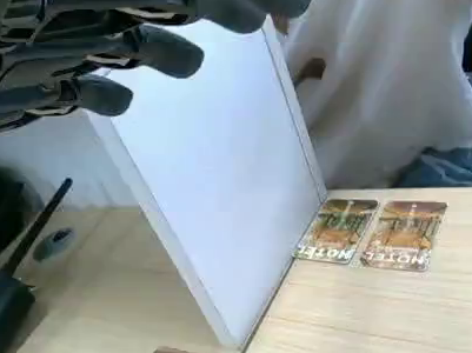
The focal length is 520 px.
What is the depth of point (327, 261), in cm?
44.3
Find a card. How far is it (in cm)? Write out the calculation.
Location: (403, 240)
Opposite edges: (377, 225), (433, 243)
Size in the image = sqrt((433 - 377)^2 + (243 - 225)^2) = 59 px
Real size: about 4.9 cm
Distance = focal length * real size / size in the image = 520 * 4.9 / 59 = 43.2 cm
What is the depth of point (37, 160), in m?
0.701
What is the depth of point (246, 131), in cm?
39.7
